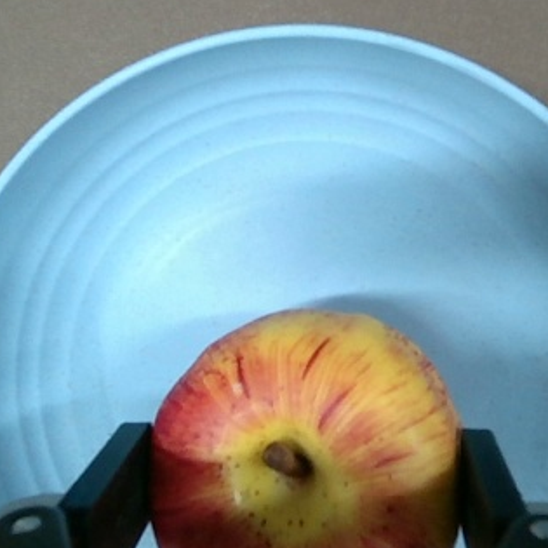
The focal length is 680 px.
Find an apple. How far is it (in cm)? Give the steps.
Position in the image: (303, 470)
Edge pixels: (152, 472), (454, 472)
Size in the image = 454 - 152 = 302 px
Actual size ≈ 6.3 cm
Distance from the camera = focal length · actual size / size in the image = 680 · 6.3 / 302 = 14.2 cm
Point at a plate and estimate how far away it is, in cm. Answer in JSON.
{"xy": [307, 166], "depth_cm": 18.8}
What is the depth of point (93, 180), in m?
0.18
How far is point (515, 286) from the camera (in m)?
0.19
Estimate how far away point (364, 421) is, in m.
0.13
